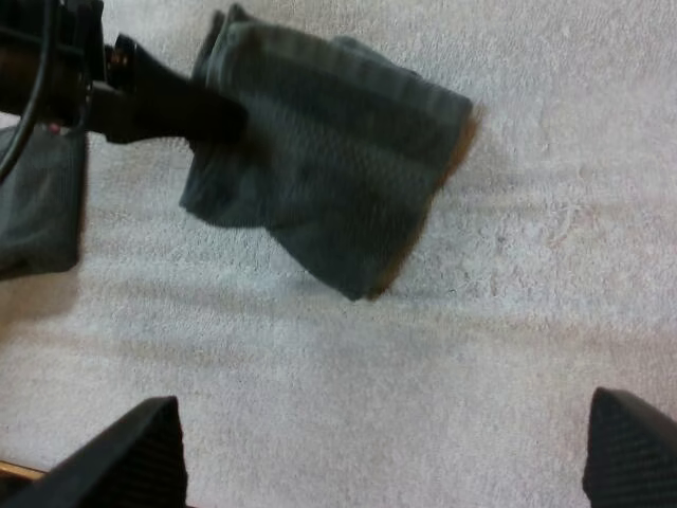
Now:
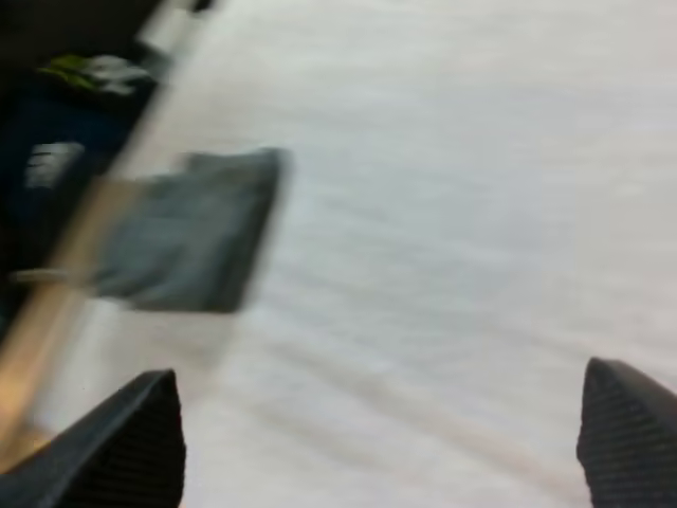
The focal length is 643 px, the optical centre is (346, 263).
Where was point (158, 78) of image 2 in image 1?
out of view
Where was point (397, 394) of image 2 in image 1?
[228, 284]
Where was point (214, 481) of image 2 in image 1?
[74, 417]
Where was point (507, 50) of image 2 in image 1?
out of view
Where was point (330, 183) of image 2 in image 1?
hidden
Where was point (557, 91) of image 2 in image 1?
out of view
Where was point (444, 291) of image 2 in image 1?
hidden
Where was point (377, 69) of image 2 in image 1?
out of view
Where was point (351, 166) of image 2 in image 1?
hidden
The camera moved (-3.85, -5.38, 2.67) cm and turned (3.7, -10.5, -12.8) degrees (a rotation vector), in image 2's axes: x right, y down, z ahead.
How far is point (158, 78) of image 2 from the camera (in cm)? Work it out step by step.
Match in image 1: out of view, so can't triangulate
Depth ≈ 79.6 cm
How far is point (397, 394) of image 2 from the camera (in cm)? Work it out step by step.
Match in image 1: (228, 284)
Lens distortion: small
With the camera's turn undone = (228, 284) rotated by (-3.7, 10.5, 12.8) degrees = (340, 311)
Parallax in y = 311 − 394 = -83 px
Pixels from centre = 311 − 263 = 48 px
Depth = (focal length × move down − pixels from centre × move ahead) ÷ parallax = (643 × (-5.38) − 48 × 2.67) ÷ (-83) = (-3459.34 − 128.16) ÷ (-83) = -3587.5 ÷ (-83) = 43.2 cm
